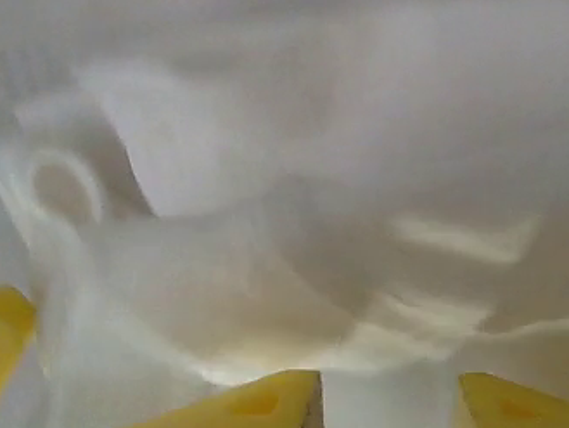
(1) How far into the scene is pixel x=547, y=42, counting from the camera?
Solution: 95 millimetres.
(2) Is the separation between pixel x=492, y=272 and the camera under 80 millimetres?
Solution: No.
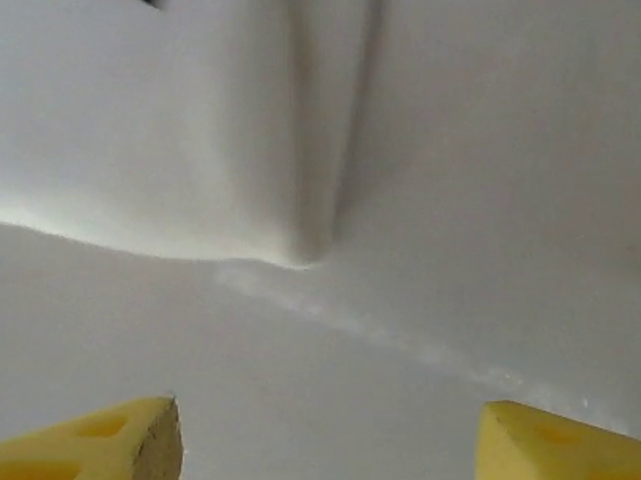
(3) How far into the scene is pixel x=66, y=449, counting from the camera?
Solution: 75 millimetres.
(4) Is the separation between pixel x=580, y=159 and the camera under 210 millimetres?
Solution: Yes.
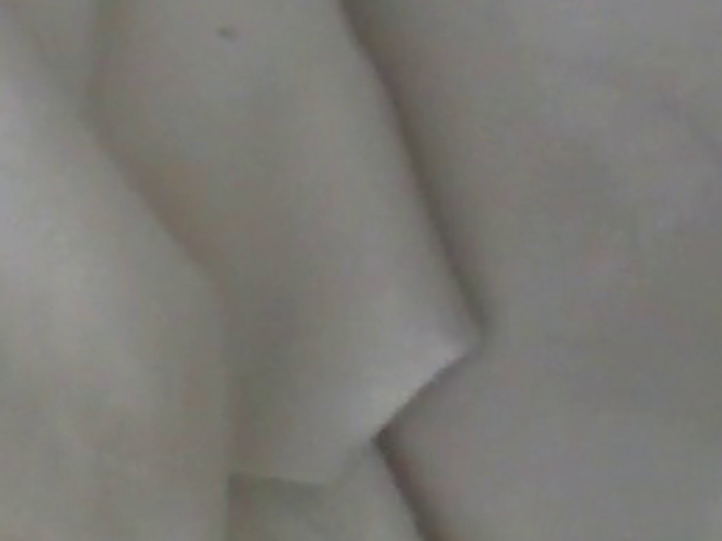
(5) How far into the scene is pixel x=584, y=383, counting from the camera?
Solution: 126 millimetres.
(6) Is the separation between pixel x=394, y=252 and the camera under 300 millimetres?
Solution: Yes.
